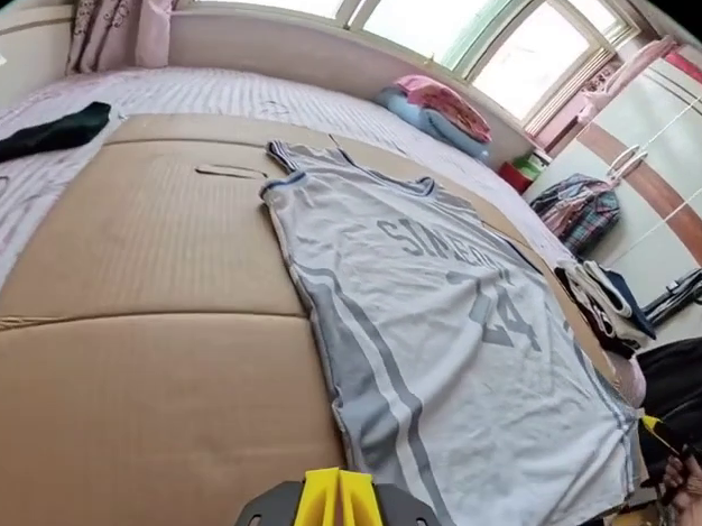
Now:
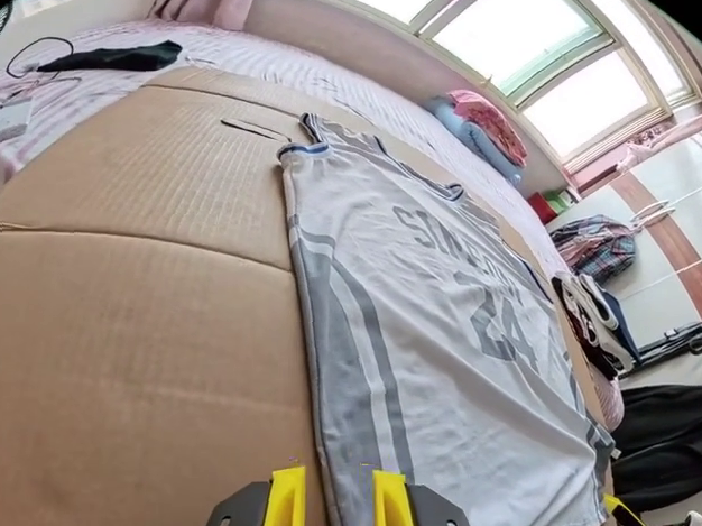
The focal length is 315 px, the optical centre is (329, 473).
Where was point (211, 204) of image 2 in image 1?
[206, 257]
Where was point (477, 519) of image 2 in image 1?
[500, 507]
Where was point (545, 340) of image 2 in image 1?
[542, 315]
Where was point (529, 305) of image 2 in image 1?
[521, 283]
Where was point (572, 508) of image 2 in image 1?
[597, 482]
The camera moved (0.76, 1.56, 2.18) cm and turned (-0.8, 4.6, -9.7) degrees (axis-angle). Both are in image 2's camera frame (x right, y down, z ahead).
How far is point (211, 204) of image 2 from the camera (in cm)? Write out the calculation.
Same point in image 1: (206, 257)
Lens distortion: too large to triangulate
Depth by eye ≈ 21.0 cm
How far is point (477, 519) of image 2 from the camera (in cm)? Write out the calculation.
Same point in image 1: (500, 507)
Lens distortion: too large to triangulate
Depth by eye ≈ 27.0 cm
